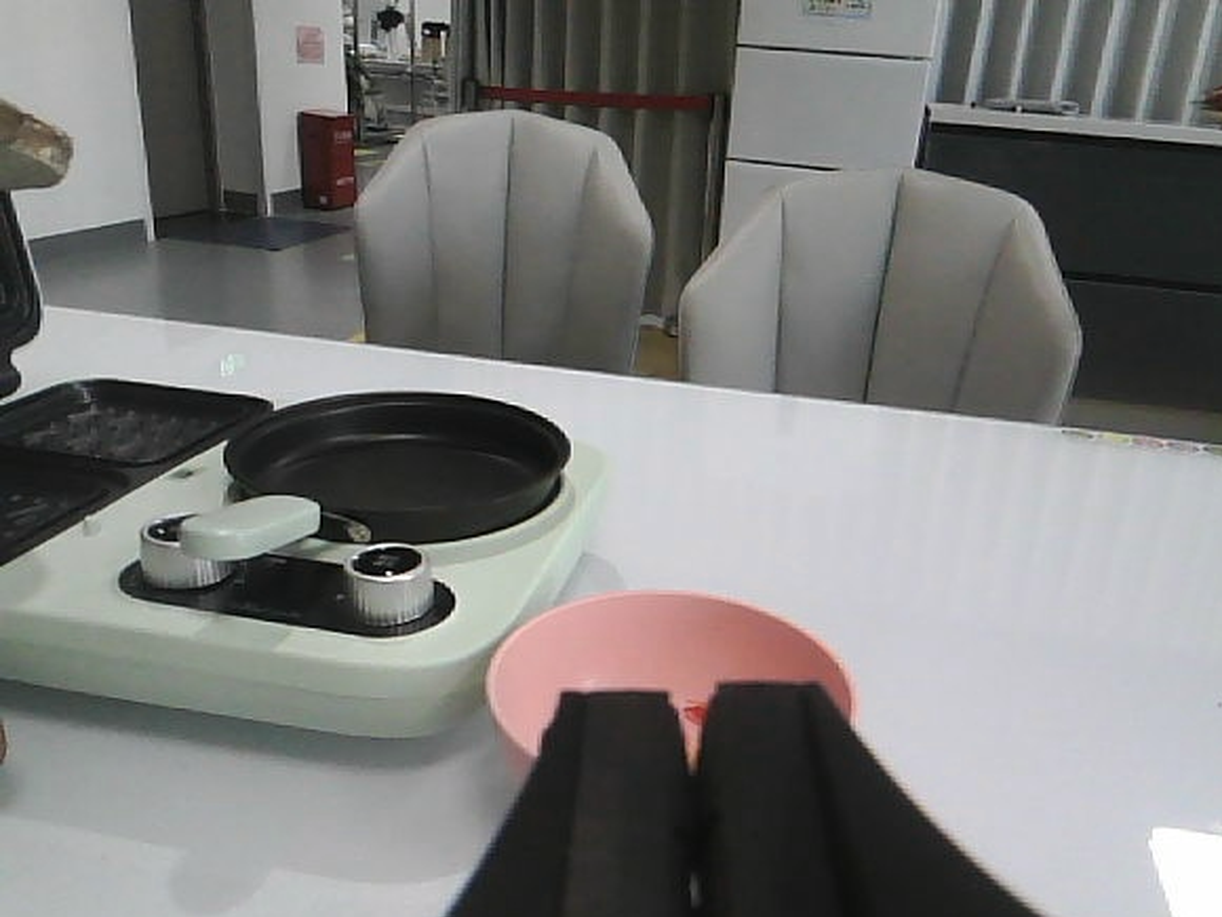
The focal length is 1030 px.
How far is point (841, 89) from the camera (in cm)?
301.7
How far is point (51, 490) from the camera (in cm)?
48.1
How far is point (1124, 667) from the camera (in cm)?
51.6
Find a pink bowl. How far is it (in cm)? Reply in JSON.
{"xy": [671, 641], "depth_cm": 42.6}
